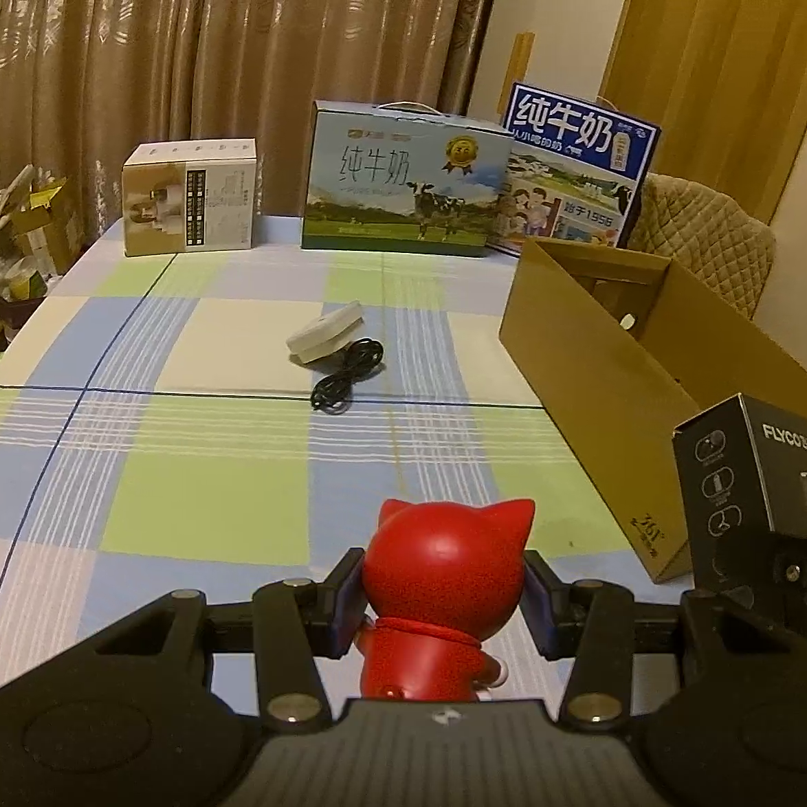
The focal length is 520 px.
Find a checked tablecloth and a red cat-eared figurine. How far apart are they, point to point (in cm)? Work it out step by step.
Checked tablecloth: pixel (198, 482), depth ≈ 34.2 cm
Red cat-eared figurine: pixel (449, 571), depth ≈ 12.2 cm
Gap across the image ≈ 18.1 cm
Depth gap = 34.2 - 12.2 = 22.0 cm
Straight-line distance = √(gap across the image² + depth gap²) = √(18.1² + 22.0²) = 28.5 cm
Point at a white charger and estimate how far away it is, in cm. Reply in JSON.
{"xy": [326, 334], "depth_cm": 43.3}
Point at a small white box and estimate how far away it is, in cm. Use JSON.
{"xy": [189, 198], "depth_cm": 54.6}
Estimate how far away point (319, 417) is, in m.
0.422
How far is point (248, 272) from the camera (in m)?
0.584
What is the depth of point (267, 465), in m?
0.370
